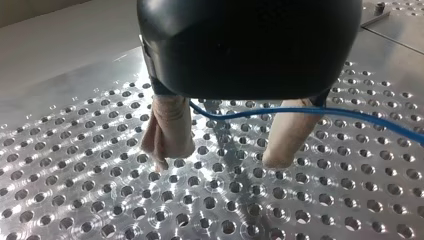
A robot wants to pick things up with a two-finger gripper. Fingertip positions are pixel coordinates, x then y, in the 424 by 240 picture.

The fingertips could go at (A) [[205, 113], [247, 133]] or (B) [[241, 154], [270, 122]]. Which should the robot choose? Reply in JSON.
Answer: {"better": "B", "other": "too_narrow"}

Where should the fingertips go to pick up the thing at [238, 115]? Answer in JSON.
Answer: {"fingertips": [[186, 107], [270, 140]]}

